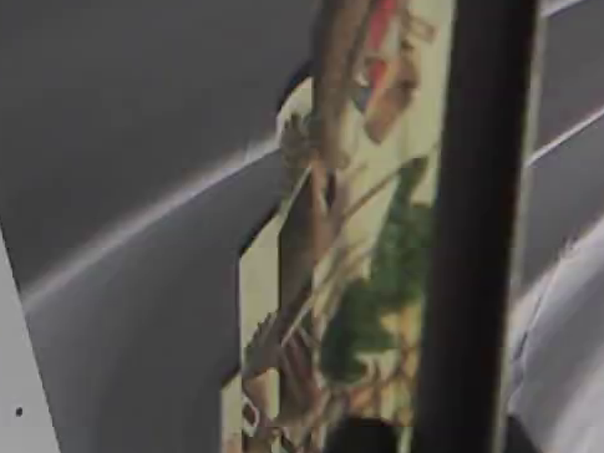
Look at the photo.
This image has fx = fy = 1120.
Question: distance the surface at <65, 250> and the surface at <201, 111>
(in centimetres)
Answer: 25.4 cm

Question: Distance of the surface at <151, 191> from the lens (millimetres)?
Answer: 1320 mm

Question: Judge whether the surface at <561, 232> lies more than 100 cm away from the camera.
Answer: Yes

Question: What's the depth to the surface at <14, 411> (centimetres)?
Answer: 51.3 cm

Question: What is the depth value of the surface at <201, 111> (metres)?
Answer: 1.259 m

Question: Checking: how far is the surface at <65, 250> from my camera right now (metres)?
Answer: 1.367 m

